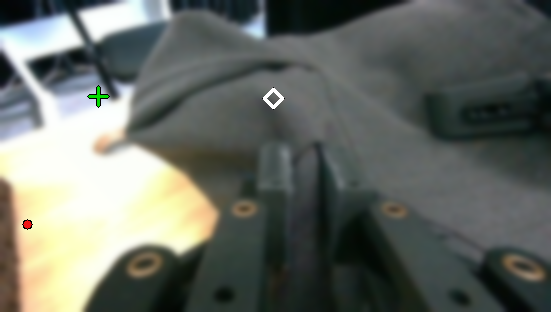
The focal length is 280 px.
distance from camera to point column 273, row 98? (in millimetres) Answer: approximately 105 millimetres
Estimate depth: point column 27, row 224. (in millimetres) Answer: approximately 233 millimetres
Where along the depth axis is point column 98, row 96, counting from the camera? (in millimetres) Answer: approximately 1518 millimetres
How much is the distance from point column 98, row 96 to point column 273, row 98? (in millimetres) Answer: approximately 1735 millimetres
